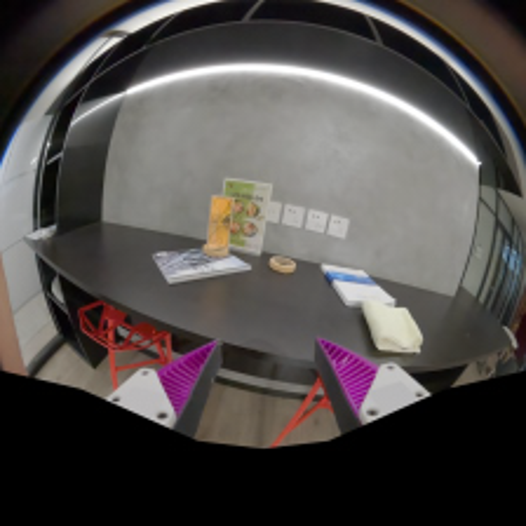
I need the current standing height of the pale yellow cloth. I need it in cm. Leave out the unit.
5.0
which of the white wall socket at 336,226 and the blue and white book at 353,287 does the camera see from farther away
white wall socket
